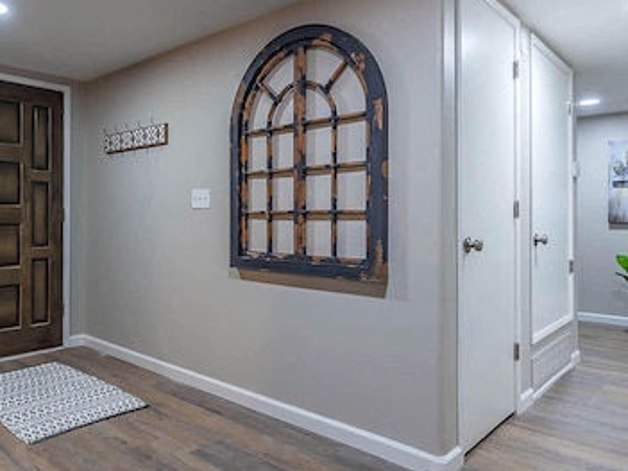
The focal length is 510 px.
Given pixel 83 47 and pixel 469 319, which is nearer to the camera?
pixel 469 319

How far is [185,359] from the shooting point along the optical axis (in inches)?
131

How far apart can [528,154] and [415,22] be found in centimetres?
130

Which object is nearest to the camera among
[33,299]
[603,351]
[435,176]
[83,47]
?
[435,176]

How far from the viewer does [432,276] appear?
2260 millimetres

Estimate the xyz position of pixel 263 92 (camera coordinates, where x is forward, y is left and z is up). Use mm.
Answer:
(2812, 289, 799)

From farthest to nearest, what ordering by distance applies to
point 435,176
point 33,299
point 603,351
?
point 603,351
point 33,299
point 435,176

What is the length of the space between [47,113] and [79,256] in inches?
47.0

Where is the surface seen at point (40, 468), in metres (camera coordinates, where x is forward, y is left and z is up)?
(2.14, 1.19, -1.01)

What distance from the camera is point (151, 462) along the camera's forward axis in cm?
225

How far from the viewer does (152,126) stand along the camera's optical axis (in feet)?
11.4

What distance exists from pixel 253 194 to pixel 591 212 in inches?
172

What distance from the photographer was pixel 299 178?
8.65ft

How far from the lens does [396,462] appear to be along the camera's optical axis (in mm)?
2365

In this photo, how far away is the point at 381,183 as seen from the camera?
2342 mm

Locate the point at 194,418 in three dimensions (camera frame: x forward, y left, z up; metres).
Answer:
(2.76, 0.66, -0.99)

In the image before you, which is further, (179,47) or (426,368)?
(179,47)

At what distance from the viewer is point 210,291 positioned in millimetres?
3162

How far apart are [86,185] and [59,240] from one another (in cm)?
51

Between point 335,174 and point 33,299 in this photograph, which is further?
point 33,299

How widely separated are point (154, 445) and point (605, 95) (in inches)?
186

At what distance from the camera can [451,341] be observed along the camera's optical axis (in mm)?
2313

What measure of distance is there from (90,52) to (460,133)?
2513 mm
